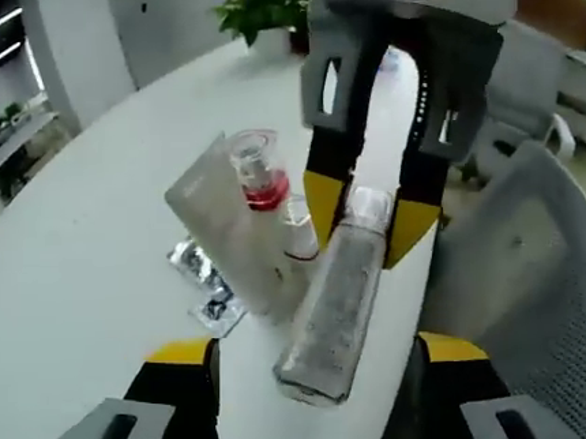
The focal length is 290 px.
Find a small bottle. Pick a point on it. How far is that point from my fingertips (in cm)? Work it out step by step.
Where the fingertips would meet: pixel (302, 328), depth ≈ 12.4 cm
Small bottle: pixel (316, 364), depth ≈ 8.8 cm
Ahead = object depth - fingertip depth = 8.8 - 12.4 = -3.6 cm
Right of the fingertips ≈ 0.6 cm
Down from the fingertips ≈ -0.1 cm
Total distance = √(ahead² + right² + down²) = √((-3.6)² + 0.6² + (-0.1)²) = 3.7 cm
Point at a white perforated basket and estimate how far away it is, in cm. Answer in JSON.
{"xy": [529, 276], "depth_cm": 17.4}
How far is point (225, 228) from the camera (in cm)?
17.2
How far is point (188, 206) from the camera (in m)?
0.144
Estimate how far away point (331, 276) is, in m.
0.117
